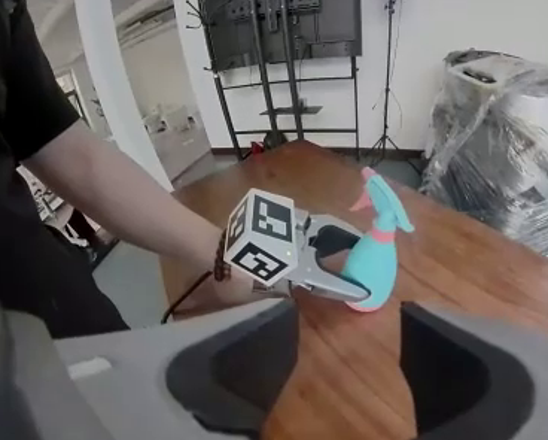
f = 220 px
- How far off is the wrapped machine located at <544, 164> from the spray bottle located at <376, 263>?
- 47 centimetres
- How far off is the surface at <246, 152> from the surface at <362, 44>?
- 149 centimetres
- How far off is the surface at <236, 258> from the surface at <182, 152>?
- 321 centimetres
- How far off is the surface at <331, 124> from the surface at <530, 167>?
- 157 centimetres
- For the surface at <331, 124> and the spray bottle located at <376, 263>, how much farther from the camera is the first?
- 143 centimetres
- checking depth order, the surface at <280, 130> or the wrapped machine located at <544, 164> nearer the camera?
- the wrapped machine located at <544, 164>
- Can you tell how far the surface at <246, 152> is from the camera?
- 230 centimetres
